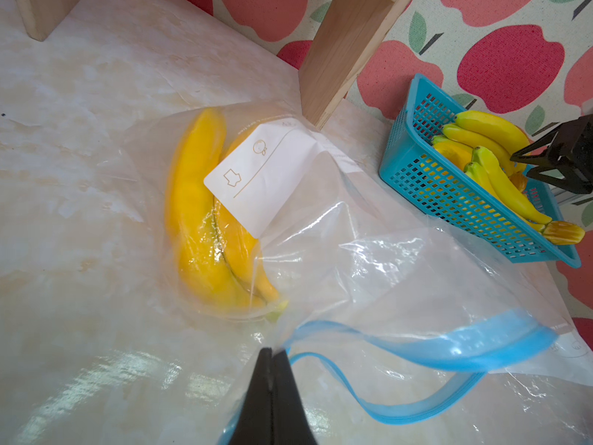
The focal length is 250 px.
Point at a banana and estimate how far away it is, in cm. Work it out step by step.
Pixel: (510, 195)
Edges: (473, 150), (539, 223)
Apparent size = √((539 − 473)² + (223 − 150)²) = 98 px
Physical size ≈ 15.5 cm
Depth = focal length × physical size ÷ apparent size = 250 × 15.5 ÷ 98 = 39.5 cm
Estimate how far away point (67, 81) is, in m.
0.29
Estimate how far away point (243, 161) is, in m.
0.16
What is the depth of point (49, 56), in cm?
30.0
